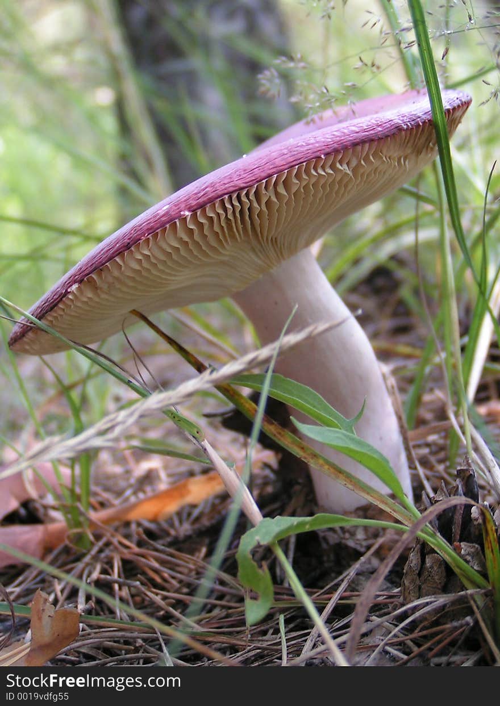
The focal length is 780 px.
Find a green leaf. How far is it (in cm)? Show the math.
Pixel: (274, 535)
Endpoints: (240, 580), (392, 522)
Apparent size = √((392 - 240)² + (580 - 522)²) = 163 px
True size ≈ 2.5 cm
Distance from the camera = focal length × true size / apparent size = 780 × 2.5 / 163 = 12.0 cm
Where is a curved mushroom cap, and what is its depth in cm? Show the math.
Pixel: (242, 217)
Endpoints: (9, 345), (468, 97)
Apparent size = √((468 - 9)² + (345 - 97)²) = 522 px
True size ≈ 9.6 cm
Distance from the camera = focal length × true size / apparent size = 780 × 9.6 / 522 = 14.3 cm
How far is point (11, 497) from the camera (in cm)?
20.1
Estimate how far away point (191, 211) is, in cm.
13.0
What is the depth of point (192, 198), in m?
0.13
